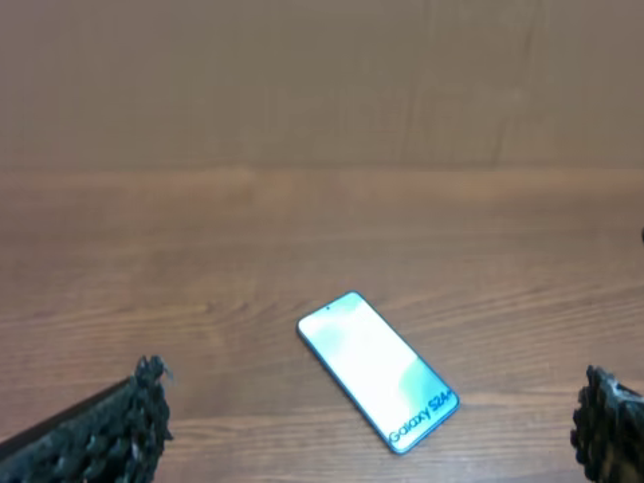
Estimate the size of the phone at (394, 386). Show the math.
Physical size ≈ 15.6 cm
Edges: (327, 304), (431, 431)
Apparent size = sqrt((431 - 327)^2 + (431 - 304)^2) = 164 px
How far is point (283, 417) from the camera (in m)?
0.364
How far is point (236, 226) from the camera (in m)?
0.536
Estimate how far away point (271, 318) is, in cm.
43.7
